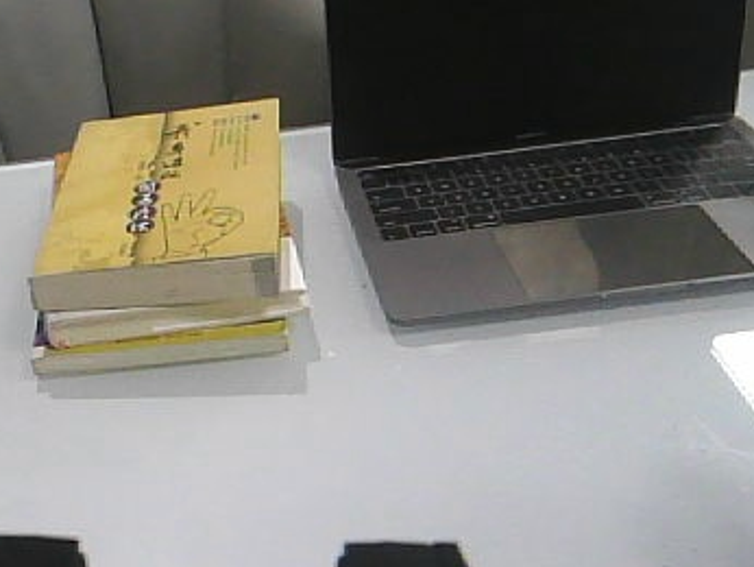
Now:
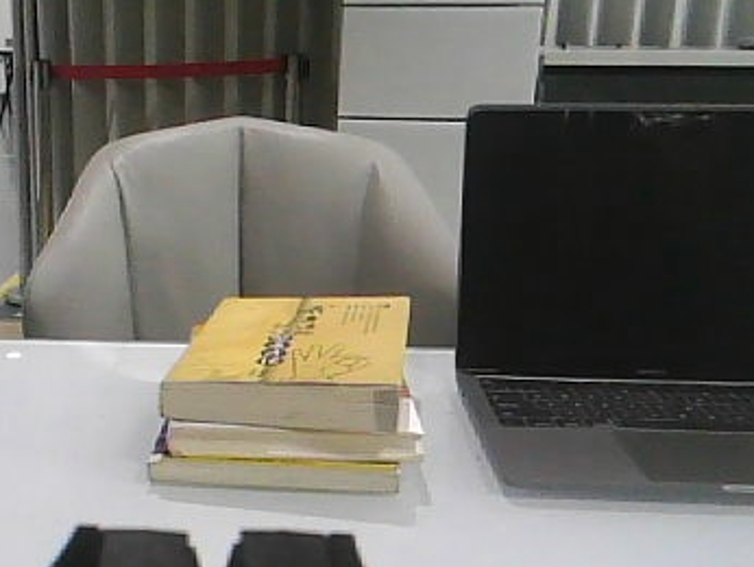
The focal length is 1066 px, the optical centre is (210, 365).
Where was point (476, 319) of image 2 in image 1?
[350, 107]
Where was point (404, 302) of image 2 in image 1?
[273, 108]
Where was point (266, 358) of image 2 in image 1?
[136, 223]
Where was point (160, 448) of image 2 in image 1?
[40, 339]
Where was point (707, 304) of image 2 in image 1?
[585, 56]
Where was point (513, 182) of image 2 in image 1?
out of view
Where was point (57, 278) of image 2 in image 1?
out of view
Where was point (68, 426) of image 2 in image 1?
out of view
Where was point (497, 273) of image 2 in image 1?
[368, 55]
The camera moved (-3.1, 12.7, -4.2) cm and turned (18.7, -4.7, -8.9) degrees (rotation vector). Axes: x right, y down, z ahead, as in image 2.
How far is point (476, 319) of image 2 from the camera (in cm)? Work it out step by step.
Match in image 1: (350, 107)
Lens distortion: small
With the camera's turn undone = (350, 107) rotated by (-18.7, 4.7, 8.9) degrees = (448, 489)
Disparity in y = 489 - 319 = 170 px
Pixels from centre = 489 - 365 = 124 px
Depth = (focal length * move down - pixels from centre * move ahead) / disparity = (1066 * 12.7 - 124 * (-4.2)) / 170 = (13538.2 - (-520.8)) / 170 = 14059 / 170 = 82.7 cm
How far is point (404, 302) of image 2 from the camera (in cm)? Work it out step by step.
Match in image 1: (273, 108)
Lens distortion: small
With the camera's turn undone = (273, 108) rotated by (-18.7, 4.7, 8.9) degrees = (371, 479)
Disparity in y = 479 - 302 = 177 px
Pixels from centre = 479 - 365 = 114 px
Depth = (focal length * move down - pixels from centre * move ahead) / disparity = (1066 * 12.7 - 114 * (-4.2)) / 177 = (13538.2 - (-478.8)) / 177 = 14017 / 177 = 79.2 cm
